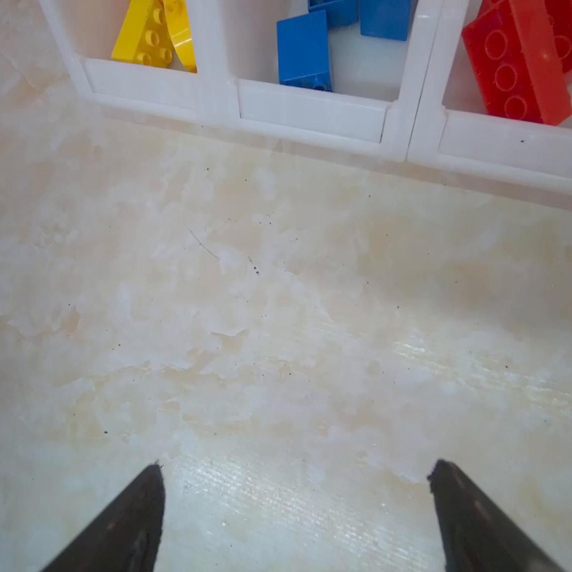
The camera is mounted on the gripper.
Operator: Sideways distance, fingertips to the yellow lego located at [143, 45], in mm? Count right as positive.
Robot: -107
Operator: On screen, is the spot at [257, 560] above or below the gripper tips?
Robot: below
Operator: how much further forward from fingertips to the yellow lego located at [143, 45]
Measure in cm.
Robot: 23.0
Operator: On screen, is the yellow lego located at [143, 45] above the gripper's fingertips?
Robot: yes
